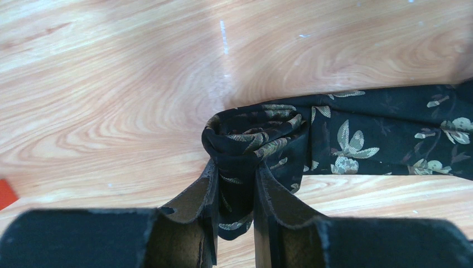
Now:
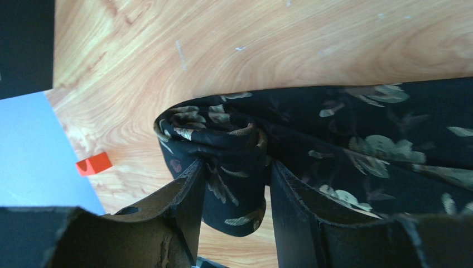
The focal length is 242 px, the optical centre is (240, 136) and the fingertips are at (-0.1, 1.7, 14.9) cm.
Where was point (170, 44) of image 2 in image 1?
[209, 24]
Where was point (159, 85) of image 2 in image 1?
[175, 69]
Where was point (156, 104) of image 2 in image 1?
[163, 93]
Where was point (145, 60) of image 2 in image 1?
[159, 39]
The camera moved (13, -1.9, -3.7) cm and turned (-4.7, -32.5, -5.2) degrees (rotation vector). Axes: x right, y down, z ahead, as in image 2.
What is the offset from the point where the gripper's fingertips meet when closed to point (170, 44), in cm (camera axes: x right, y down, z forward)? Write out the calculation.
In image 1: (209, 24)
Lens distortion: small
With the camera's turn undone = (209, 24) rotated by (4.7, 32.5, 5.2) degrees = (370, -12)
Parallax in x = 370 - 170 = 200 px
Pixels from centre = 370 - 240 = 130 px
Depth = (focal length * move right - pixels from centre * move ahead) / parallax = (242 * 13 - 130 * (-3.7)) / 200 = (3146 - (-481)) / 200 = 3627 / 200 = 18.1 cm
Right of the camera = (x - centre x) * depth / focal length = (170 - 240) * 18.1 / 242 = -5.2 cm
Down from the camera = (y - centre y) * depth / focal length = (44 - 136) * 18.1 / 242 = -6.9 cm
Offset = (right, down, depth) - fingertips = (-5.2, -6.9, 18.1) - (-0.1, 1.7, 14.9) = (-5.1, -8.6, 3.2) cm
Between the fingers? no
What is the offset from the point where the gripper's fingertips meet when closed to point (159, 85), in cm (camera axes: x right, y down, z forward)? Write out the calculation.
In image 1: (175, 69)
Lens distortion: small
With the camera's turn undone = (175, 69) rotated by (4.7, 32.5, 5.2) degrees = (324, 46)
Parallax in x = 324 - 159 = 165 px
Pixels from centre = 324 - 240 = 84 px
Depth = (focal length * move right - pixels from centre * move ahead) / parallax = (242 * 13 - 84 * (-3.7)) / 165 = (3146 - (-310.8)) / 165 = 3456.8 / 165 = 21.0 cm
Right of the camera = (x - centre x) * depth / focal length = (159 - 240) * 21.0 / 242 = -7.0 cm
Down from the camera = (y - centre y) * depth / focal length = (85 - 136) * 21.0 / 242 = -4.4 cm
Offset = (right, down, depth) - fingertips = (-7.0, -4.4, 21.0) - (-0.1, 1.7, 14.9) = (-6.9, -6.1, 6.1) cm
Between the fingers? no
